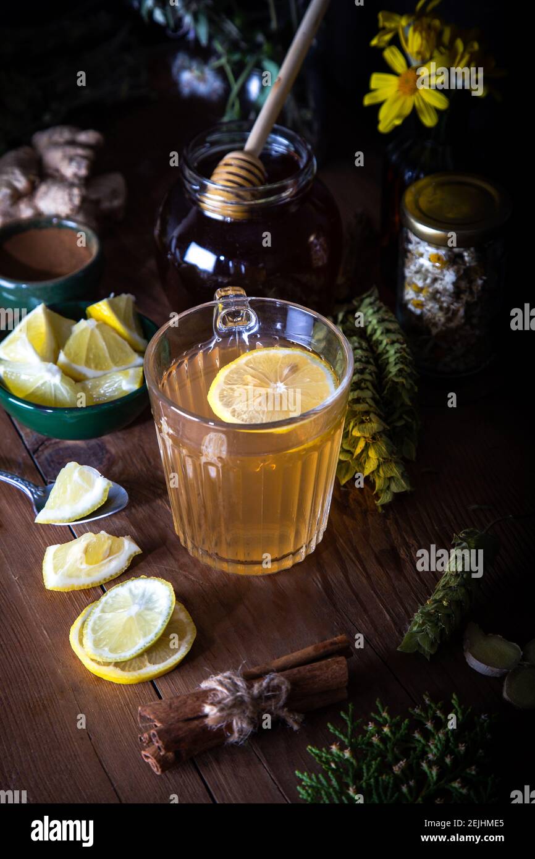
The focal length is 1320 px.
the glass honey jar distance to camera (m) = 0.632
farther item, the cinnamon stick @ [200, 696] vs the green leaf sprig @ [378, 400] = green leaf sprig
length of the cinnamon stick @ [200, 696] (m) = 0.088
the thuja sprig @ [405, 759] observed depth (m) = 0.509
